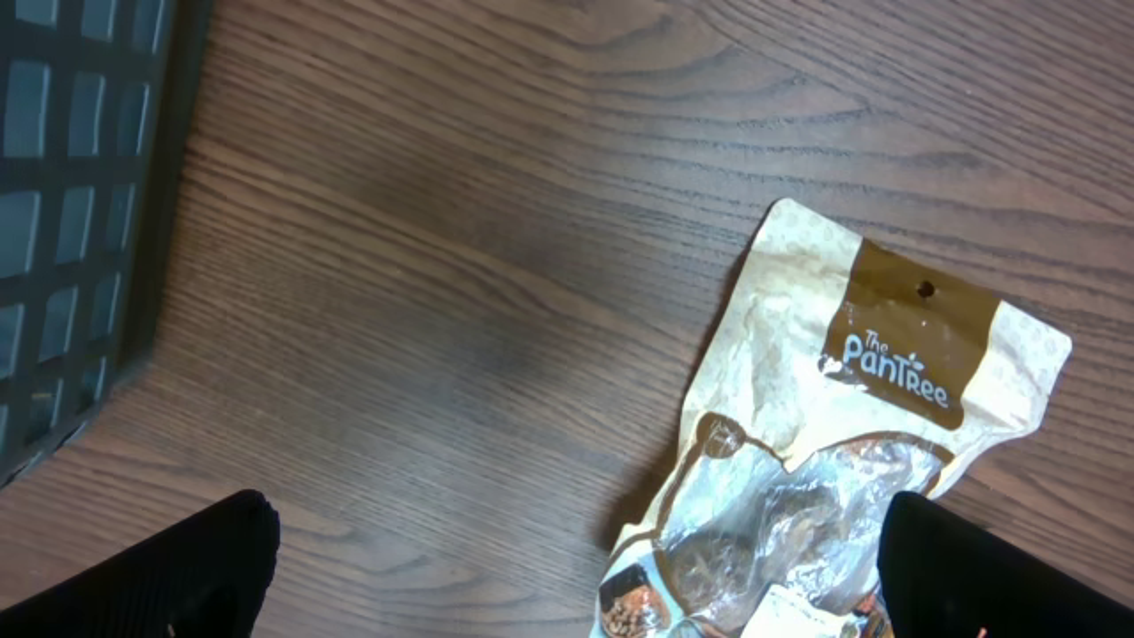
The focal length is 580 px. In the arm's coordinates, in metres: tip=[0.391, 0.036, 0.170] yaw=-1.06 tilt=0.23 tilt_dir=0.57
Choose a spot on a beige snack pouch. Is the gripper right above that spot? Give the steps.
Beige snack pouch: pixel (876, 371)
Going straight down, the gripper lands at: (574, 310)
Offset right in the picture ≈ 0.129 m
Offset up in the picture ≈ -0.020 m
Picture right, in the arm's axes = (cos(yaw), sin(yaw)) = (cos(-1.06), sin(-1.06)) = (0.489, -0.872)
Picture up, in the arm's axes = (-sin(yaw), cos(yaw)) = (0.872, 0.489)
Move = offset right × picture right + offset up × picture up = 0.129 × (0.489, -0.872) + (-0.020) × (0.872, 0.489) = (0.046, -0.122) m
Goal = tip + move = (0.391, 0.036) + (0.046, -0.122) = (0.437, -0.086) m
Distance to move = √(0.046² + (-0.122)²) = 0.130 m
Lined up (within 0.02 m)? 0.130 ≥ 0.02, so no
